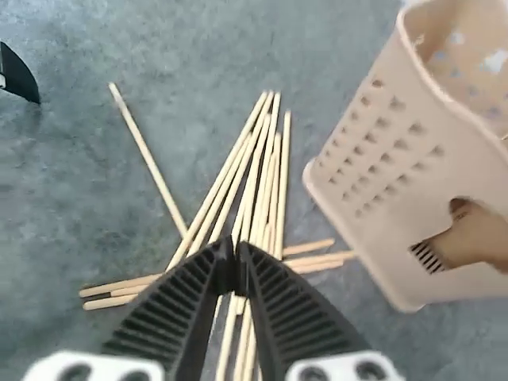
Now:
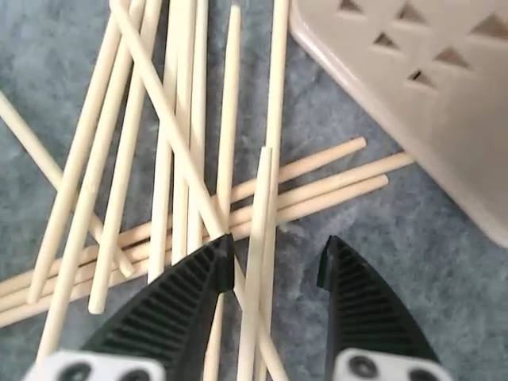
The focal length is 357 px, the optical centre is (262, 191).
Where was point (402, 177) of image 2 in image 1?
[351, 264]
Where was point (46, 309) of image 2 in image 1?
hidden
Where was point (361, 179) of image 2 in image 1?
[330, 261]
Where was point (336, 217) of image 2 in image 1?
[314, 278]
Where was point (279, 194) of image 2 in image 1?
[288, 260]
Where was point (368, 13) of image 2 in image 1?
[339, 186]
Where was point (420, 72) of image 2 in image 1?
[357, 213]
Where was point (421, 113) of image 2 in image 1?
[359, 231]
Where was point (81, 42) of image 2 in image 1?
[206, 171]
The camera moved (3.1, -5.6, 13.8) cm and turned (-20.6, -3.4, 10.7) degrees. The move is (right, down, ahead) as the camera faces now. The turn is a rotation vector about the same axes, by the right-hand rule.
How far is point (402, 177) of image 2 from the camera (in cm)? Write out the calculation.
Same point in image 1: (351, 264)
Lens distortion: small
Corrected for the turn = (351, 264) rotated by (20.6, 3.4, -10.7) degrees = (374, 115)
Parallax in y = 115 - 177 = -62 px
Pixels from centre = 115 - 191 = -76 px
Depth = (focal length * move down - pixels from centre * move ahead) / parallax = (357 * (-5.6) - (-76) * 13.8) / (-62) = (-1999.2 - (-1048.8)) / (-62) = -950.4 / (-62) = 15.3 cm
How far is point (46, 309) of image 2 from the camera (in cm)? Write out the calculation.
Same point in image 1: hidden, so can't triangulate
Depth: about 14.0 cm
